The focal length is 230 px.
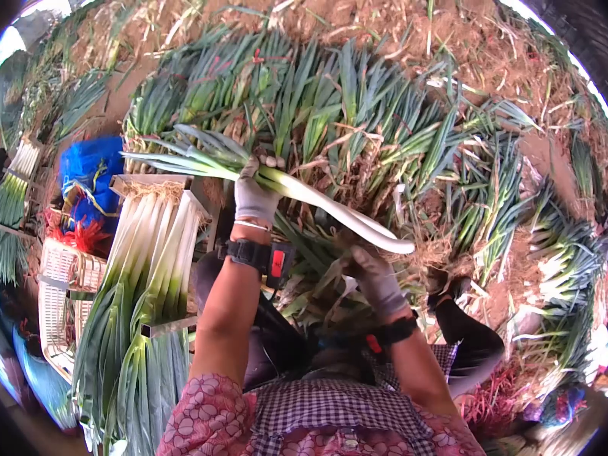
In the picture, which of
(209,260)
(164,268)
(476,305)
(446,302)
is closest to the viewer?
(209,260)

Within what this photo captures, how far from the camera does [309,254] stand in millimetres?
670

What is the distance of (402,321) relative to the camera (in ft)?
1.121

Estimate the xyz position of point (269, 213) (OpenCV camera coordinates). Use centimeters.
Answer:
(-5.3, -2.3, 35.7)

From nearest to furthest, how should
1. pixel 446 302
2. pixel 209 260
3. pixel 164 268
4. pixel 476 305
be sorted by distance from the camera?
pixel 209 260
pixel 164 268
pixel 446 302
pixel 476 305

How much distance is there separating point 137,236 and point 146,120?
0.553 m

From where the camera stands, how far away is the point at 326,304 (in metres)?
0.587

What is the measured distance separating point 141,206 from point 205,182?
298 mm

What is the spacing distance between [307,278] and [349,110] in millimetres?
605

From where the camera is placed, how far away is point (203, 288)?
1.240ft

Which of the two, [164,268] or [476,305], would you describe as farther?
[476,305]

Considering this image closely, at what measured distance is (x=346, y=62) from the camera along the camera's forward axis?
78.8 centimetres

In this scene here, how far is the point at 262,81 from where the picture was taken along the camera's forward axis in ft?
2.571

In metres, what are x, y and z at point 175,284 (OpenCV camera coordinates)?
(-0.312, 0.138, 0.494)

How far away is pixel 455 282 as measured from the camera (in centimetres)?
70.2

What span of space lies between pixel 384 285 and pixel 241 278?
21.8 centimetres

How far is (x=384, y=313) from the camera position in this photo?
14.02 inches

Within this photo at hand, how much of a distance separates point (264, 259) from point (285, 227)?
38.2 cm

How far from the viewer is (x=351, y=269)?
0.400 m

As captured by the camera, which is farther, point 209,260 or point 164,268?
point 164,268

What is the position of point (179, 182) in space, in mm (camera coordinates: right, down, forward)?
(-324, -116, 537)

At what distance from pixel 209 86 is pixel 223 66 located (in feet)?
0.391
